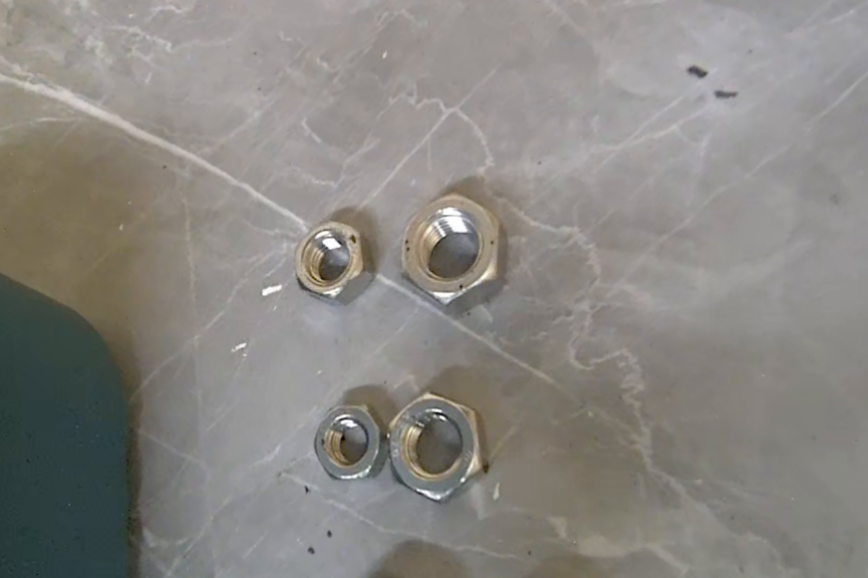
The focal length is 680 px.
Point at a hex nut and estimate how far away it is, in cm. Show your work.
Location: (333, 266)
Edges: (318, 225), (343, 304)
Span in pixels = √((343 - 318)² + (304 - 225)²) = 83 px
Real span ≈ 2.1 cm
Depth = focal length × real span / span in pixels = 680 × 2.1 / 83 = 17.2 cm
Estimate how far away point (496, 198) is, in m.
0.176
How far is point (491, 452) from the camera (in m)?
0.162
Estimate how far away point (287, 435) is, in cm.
18.0
